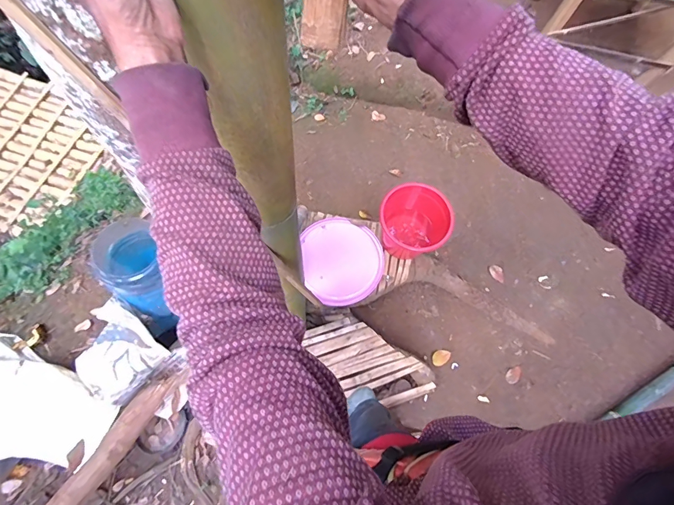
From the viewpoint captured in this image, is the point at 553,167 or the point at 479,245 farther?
the point at 479,245

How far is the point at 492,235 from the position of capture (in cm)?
207.9

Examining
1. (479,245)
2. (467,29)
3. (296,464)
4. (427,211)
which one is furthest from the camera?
(479,245)

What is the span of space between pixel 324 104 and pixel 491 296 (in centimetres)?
166.8

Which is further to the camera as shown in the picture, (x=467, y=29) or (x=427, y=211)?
(x=427, y=211)

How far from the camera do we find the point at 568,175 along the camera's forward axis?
292mm

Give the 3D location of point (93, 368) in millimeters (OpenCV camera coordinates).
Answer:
(-955, 456, 1574)

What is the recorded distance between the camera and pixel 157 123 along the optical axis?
0.29m

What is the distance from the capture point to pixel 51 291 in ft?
6.96

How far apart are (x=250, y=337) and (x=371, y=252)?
4.961 ft

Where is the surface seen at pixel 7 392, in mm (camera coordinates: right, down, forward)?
(-1358, 576, 1654)

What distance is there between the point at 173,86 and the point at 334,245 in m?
1.46

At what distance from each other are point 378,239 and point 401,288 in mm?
325

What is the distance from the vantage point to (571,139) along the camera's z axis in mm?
280

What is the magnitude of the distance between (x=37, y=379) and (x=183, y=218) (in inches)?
74.64

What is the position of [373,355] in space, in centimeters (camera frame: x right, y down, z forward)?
(14.9, 42.6, 166.2)

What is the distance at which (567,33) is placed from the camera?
7.327 feet

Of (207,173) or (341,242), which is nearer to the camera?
(207,173)

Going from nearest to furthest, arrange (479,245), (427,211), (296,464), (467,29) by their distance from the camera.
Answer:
(296,464), (467,29), (427,211), (479,245)

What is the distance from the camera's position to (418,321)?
1.93 meters

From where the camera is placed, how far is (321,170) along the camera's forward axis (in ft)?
7.48

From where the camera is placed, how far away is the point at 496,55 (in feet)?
0.90

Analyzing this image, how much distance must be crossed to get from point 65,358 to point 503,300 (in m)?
2.14
